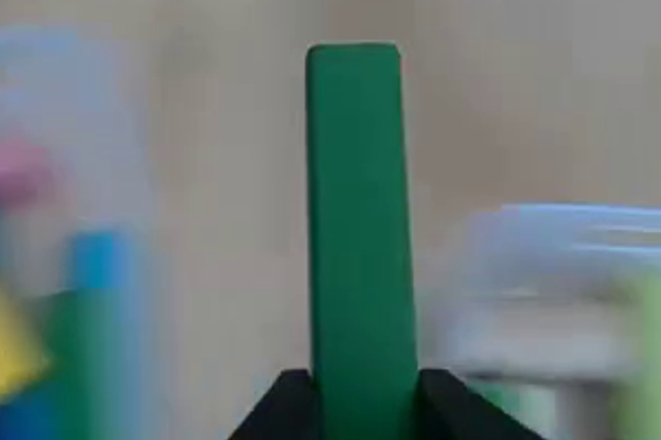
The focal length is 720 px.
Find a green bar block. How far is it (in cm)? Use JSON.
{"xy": [361, 239], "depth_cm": 10.5}
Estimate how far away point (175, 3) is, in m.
0.317
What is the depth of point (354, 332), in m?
0.101
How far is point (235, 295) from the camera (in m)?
0.291
